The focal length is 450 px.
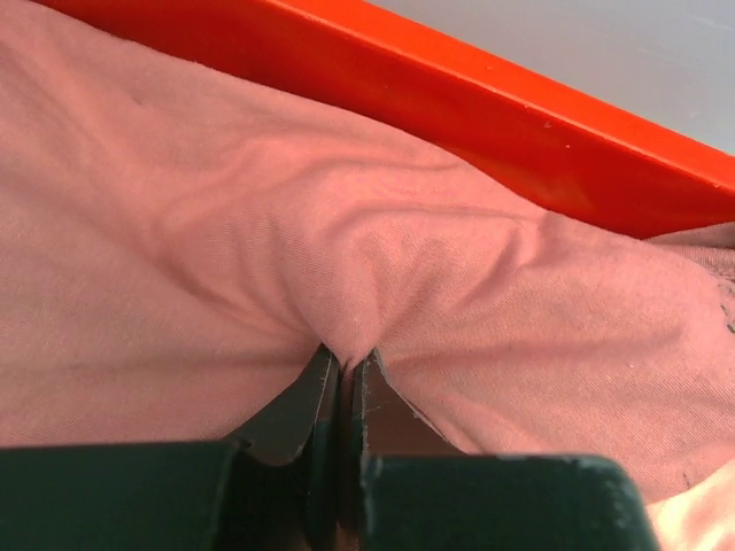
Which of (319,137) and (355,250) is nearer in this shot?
(355,250)

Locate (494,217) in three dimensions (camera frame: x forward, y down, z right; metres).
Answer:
(0.151, -0.021, 0.040)

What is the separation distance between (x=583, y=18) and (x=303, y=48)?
9.1 cm

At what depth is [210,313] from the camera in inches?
5.31

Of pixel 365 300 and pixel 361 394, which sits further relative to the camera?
pixel 365 300

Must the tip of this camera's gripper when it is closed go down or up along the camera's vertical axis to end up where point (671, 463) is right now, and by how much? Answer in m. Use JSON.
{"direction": "down", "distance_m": 0.033}

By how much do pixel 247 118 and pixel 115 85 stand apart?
4.3 cm

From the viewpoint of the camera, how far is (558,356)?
14.0cm

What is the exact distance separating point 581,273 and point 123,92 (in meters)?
0.159

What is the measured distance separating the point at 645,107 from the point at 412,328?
0.397 feet

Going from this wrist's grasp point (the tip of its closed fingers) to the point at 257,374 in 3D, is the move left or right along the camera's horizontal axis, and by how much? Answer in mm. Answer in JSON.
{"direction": "left", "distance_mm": 27}

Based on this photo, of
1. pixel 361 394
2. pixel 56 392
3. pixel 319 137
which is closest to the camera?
pixel 361 394

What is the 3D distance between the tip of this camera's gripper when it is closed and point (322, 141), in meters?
0.071

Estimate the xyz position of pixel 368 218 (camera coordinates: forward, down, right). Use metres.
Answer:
(0.133, -0.018, -0.002)

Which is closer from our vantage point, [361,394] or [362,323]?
[361,394]

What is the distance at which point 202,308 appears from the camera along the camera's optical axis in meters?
0.135

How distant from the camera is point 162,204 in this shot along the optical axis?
0.139 meters

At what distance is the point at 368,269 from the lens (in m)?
0.130

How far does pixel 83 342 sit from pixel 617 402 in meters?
0.160

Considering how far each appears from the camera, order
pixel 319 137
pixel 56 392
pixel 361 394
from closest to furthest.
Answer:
pixel 361 394
pixel 56 392
pixel 319 137

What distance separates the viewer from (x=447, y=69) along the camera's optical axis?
135mm

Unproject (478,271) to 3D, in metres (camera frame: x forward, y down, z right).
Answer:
(0.141, -0.002, 0.032)

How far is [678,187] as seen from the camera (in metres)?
0.150

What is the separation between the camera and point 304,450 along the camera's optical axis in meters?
0.067

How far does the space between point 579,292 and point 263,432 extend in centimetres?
10.7

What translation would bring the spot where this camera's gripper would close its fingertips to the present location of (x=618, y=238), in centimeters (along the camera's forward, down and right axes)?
(0.7, -3.9, 9.3)

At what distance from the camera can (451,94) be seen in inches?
5.62
